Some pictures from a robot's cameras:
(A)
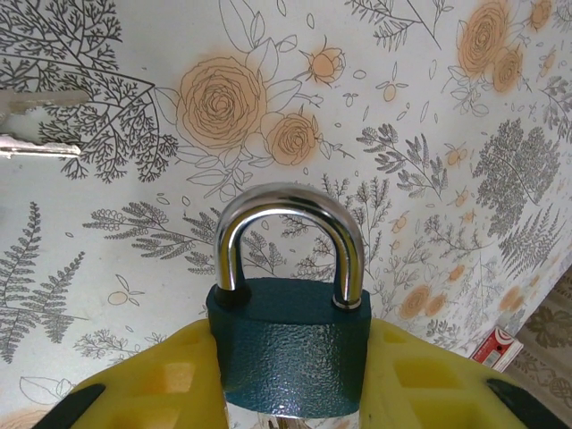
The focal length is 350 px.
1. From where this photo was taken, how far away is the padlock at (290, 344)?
78 mm from the camera.
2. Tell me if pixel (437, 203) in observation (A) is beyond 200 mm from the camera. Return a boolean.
true
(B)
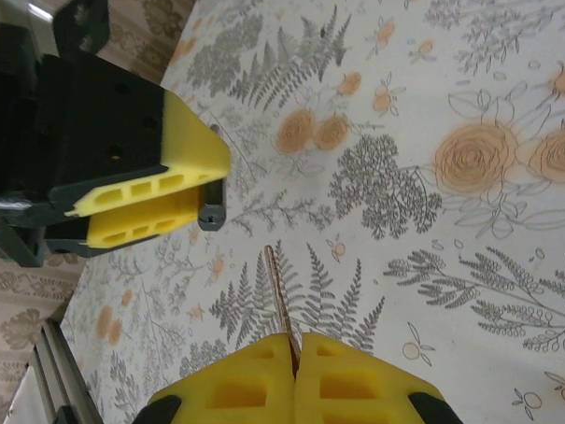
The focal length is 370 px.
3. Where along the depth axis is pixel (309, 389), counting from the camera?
Roughly 65 mm from the viewpoint.
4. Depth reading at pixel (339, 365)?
73 mm, roughly.
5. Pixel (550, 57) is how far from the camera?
Roughly 177 mm.
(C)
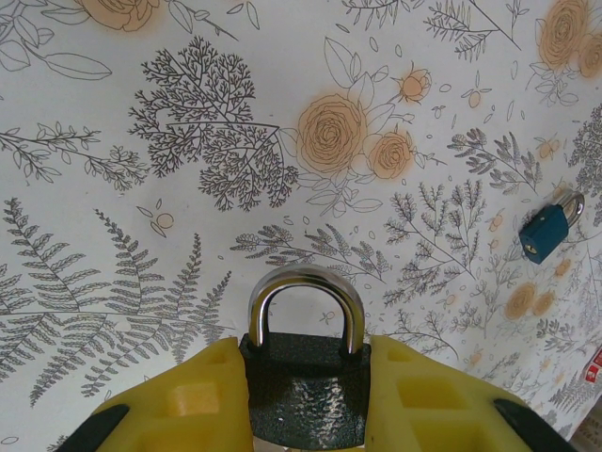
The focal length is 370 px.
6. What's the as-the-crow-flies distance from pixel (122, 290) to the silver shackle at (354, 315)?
That's roughly 131 mm.
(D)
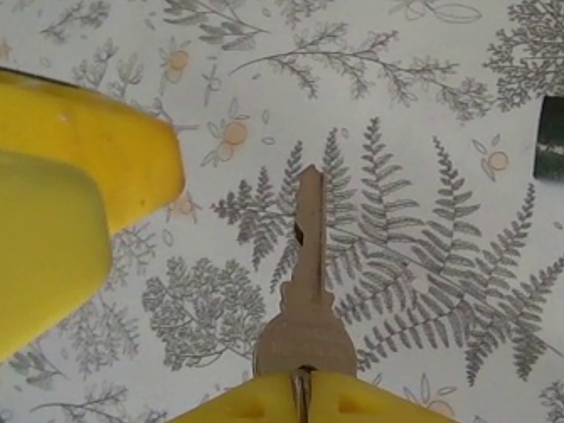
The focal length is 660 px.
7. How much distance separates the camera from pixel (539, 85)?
Maybe 255 mm.
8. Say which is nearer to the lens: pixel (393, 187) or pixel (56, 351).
Pretty sure it's pixel (393, 187).
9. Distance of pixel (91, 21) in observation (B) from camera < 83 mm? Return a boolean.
false
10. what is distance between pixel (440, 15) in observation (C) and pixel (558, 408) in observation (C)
Estimated: 524 mm.
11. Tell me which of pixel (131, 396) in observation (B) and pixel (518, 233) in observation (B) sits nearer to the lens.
Pixel (518, 233) in observation (B).
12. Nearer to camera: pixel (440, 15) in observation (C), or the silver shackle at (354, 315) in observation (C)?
Looks like the silver shackle at (354, 315) in observation (C).
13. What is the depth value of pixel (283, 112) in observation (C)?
I'd estimate 172 mm.
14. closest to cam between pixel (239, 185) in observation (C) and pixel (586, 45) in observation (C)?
That's pixel (239, 185) in observation (C).
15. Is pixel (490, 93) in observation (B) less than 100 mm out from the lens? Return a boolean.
false
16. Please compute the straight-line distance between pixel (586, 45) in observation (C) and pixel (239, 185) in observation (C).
Estimated: 251 mm.
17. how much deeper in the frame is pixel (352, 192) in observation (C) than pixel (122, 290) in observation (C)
About 35 mm.
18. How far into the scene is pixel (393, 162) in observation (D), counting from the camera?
Estimated at 279 mm.
